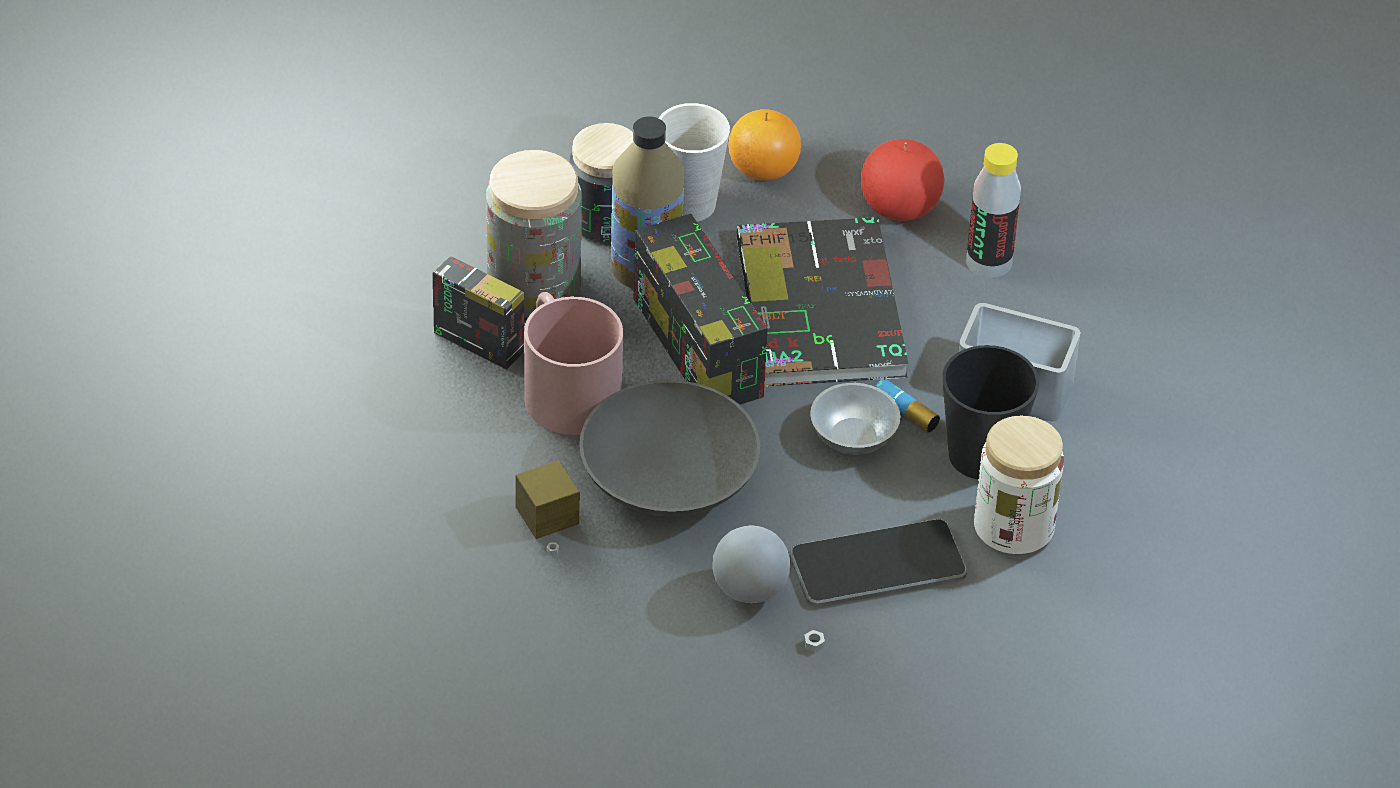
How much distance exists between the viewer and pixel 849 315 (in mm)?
3674

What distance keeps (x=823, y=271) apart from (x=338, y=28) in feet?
1.926

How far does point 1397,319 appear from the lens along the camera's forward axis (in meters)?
3.716

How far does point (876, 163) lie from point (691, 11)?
34.1 cm

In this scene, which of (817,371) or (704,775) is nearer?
(704,775)

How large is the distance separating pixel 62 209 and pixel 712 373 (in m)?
0.661

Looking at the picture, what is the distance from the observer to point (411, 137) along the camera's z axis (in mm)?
3852

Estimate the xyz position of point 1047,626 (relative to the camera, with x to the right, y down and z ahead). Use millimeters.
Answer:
(298, 200, 3442)

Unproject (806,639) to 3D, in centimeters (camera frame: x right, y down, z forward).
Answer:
(9.1, 20.9, 341.2)

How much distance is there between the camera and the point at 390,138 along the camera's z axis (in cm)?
385.0

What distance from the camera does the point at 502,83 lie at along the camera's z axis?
12.828ft

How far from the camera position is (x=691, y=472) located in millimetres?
3550

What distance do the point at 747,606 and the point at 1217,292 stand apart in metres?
0.595

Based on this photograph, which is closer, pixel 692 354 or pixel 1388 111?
pixel 692 354

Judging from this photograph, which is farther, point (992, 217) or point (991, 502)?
point (992, 217)

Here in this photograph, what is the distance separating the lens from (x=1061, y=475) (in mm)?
3454

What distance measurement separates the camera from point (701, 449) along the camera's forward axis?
140.54 inches
